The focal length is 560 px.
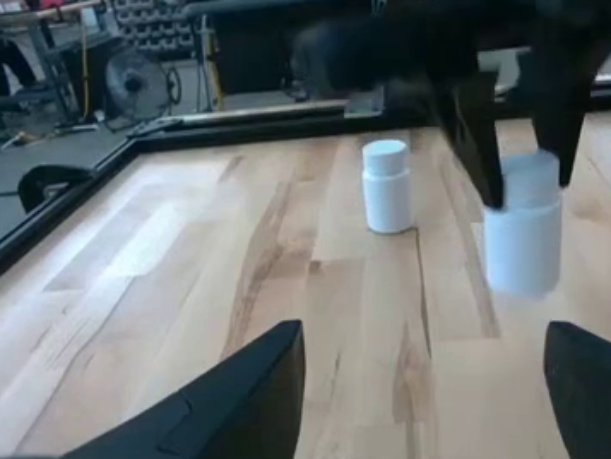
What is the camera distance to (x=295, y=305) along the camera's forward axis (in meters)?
0.387

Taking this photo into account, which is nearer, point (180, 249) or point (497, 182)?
point (497, 182)

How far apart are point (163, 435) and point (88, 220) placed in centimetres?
55.2

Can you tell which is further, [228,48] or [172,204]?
[228,48]

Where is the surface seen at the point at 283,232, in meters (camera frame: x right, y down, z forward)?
(-0.018, 0.003, 0.481)

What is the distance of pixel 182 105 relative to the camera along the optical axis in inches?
122.60

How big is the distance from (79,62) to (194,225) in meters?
2.890

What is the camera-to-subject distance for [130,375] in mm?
362

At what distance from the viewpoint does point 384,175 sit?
16.93 inches

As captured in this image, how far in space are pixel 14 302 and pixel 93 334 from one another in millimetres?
101

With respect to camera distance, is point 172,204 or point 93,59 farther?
point 93,59

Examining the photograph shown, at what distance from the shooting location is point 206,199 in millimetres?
569

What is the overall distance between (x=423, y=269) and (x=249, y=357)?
0.317 meters

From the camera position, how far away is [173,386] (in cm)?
34.4

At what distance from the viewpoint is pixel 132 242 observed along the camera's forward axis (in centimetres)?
51.8

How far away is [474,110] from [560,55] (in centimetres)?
5.2

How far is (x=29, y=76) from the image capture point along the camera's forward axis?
3.406 m

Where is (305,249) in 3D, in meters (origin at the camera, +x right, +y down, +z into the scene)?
(0.001, 0.016, 0.450)

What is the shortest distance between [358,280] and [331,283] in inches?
0.78

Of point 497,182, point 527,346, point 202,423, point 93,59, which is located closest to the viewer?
point 202,423

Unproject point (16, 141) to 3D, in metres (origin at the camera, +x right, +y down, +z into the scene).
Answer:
(-1.588, -0.485, 3.302)

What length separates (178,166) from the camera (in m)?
0.668

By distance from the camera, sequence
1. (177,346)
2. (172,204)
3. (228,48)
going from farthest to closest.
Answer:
(228,48)
(172,204)
(177,346)
